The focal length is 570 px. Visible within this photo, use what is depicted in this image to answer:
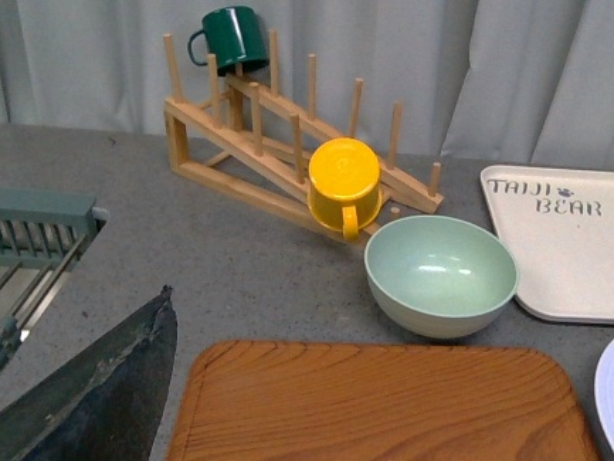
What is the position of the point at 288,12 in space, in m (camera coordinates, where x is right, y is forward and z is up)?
(-0.022, 0.681, 0.265)

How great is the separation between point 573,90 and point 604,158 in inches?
4.71

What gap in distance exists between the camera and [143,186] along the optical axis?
703 millimetres

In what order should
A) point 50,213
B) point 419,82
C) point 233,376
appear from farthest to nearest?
1. point 419,82
2. point 50,213
3. point 233,376

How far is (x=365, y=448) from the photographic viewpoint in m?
0.397

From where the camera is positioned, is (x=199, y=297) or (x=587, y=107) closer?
(x=199, y=297)

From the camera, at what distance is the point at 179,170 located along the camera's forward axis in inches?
28.37

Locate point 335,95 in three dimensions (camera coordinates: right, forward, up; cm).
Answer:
(3.8, 73.9, 17.7)

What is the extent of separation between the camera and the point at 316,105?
0.744 meters

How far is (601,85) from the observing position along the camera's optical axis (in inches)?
26.51

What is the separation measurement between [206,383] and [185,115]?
1.118 ft

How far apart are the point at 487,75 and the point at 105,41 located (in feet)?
1.617

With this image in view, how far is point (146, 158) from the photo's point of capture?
76.0cm

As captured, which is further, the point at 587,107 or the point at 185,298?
the point at 587,107

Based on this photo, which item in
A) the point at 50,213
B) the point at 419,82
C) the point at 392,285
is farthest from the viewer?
the point at 419,82

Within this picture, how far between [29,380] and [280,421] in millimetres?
204

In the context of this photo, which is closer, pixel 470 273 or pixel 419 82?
pixel 470 273

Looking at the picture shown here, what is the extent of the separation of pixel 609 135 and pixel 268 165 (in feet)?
1.485

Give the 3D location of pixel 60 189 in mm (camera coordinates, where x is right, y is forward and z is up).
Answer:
(-293, 698, 50)

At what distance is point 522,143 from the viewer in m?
0.750

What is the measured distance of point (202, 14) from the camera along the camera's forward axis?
70.1 centimetres

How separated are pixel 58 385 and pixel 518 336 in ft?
1.575

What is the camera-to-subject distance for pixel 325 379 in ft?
1.464
